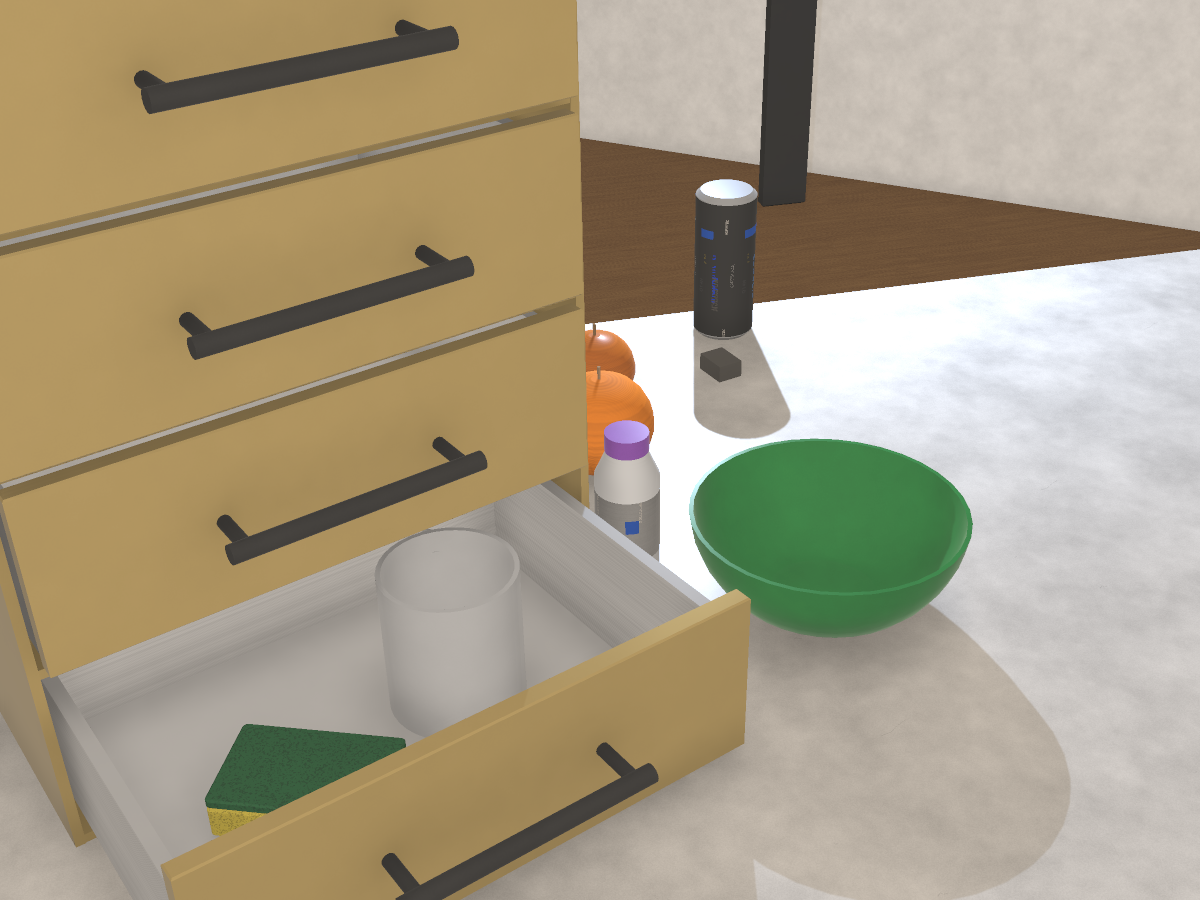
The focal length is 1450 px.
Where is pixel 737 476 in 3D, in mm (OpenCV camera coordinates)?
(95, 18, 1002)

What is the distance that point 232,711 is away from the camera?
2.860 ft

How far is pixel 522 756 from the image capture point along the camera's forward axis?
72.9 cm

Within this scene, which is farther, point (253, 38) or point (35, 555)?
point (35, 555)

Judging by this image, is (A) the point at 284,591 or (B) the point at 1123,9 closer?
(A) the point at 284,591

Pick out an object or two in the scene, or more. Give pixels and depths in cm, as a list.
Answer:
- block (720, 364): 122.7 cm
- mug (450, 644): 80.9 cm

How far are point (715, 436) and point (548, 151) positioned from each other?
0.43 meters

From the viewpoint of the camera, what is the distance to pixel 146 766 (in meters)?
0.83

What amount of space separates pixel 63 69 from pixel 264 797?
0.39m

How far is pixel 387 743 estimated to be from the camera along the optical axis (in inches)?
31.73

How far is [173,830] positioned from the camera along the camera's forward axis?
2.592 ft

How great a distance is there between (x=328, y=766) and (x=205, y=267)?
28.3 centimetres

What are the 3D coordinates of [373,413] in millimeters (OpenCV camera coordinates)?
(-121, -20, 775)

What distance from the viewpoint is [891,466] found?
39.35 inches

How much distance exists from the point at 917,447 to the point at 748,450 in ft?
0.65

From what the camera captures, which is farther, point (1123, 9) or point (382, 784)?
point (1123, 9)

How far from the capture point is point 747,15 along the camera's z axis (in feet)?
12.32

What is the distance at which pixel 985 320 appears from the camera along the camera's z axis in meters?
1.32
